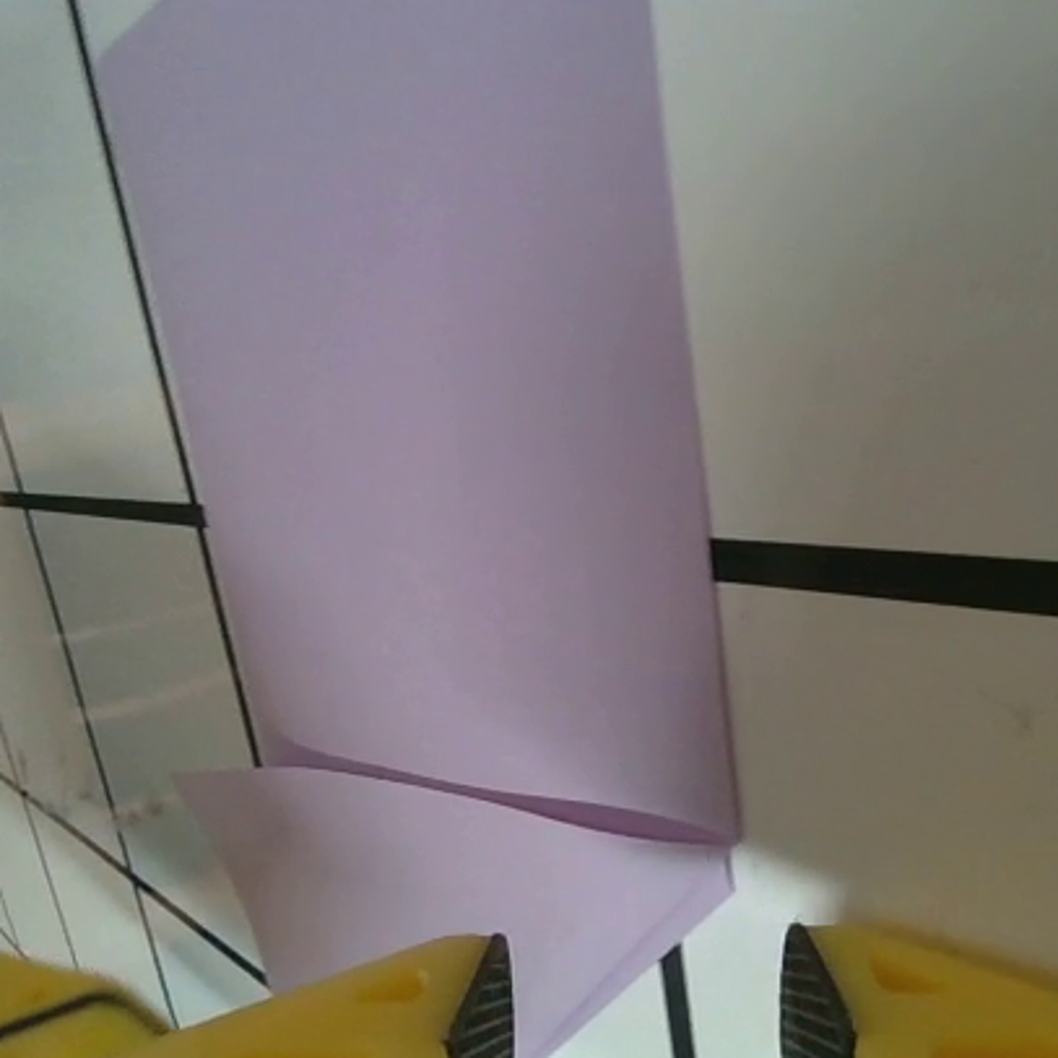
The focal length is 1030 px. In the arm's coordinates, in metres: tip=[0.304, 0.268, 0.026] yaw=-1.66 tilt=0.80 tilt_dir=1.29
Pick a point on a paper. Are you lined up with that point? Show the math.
Paper: at (399, 196)
Going straight down, the gripper lands at: (750, 912)
Offset right in the image ≈ -0.046 m
Offset up in the image ≈ 0.069 m
Image right, in the arm's axes = (cos(yaw), sin(yaw)) = (cos(-1.66), sin(-1.66)) = (-0.089, -0.996)
Image up, in the arm's axes = (-sin(yaw), cos(yaw)) = (0.996, -0.089)
Move = offset right · image right + offset up · image up = -0.046 · (-0.089, -0.996) + 0.069 · (0.996, -0.089) = (0.073, 0.040) m
New position = tip + move = (0.304, 0.268) + (0.073, 0.040) = (0.377, 0.308) m
Distance to move = √(0.073² + 0.040²) = 0.083 m
Lined up (within 0.02 m)? 0.083 ≥ 0.02, so no
